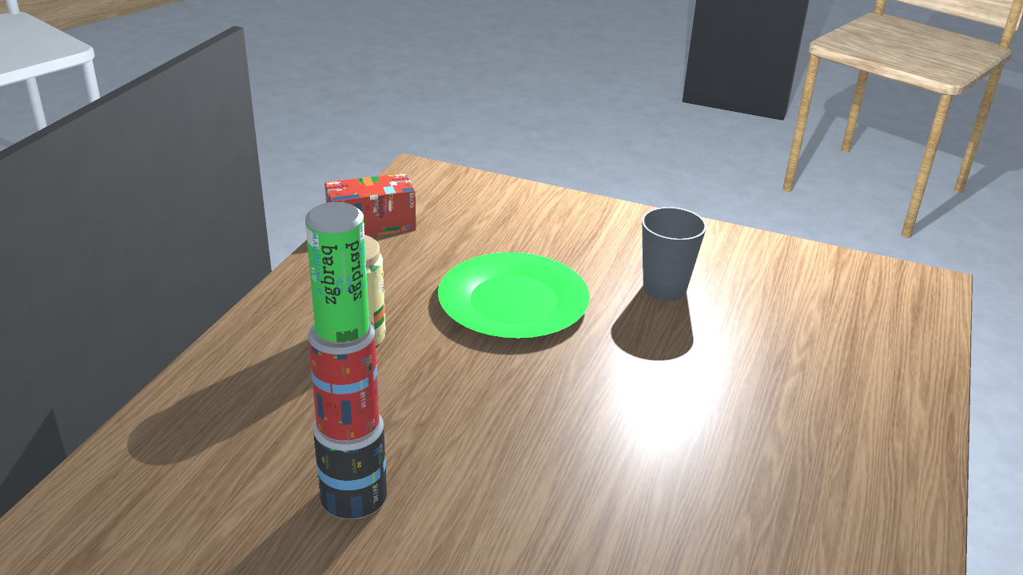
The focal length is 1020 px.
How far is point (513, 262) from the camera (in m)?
1.537
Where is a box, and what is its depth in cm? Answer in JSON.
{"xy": [378, 201], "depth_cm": 157.6}
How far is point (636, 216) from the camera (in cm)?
169.0
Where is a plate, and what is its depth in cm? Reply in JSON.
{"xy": [514, 295], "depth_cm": 147.8}
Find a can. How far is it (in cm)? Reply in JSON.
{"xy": [344, 386], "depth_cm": 101.1}
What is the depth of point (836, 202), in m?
3.046
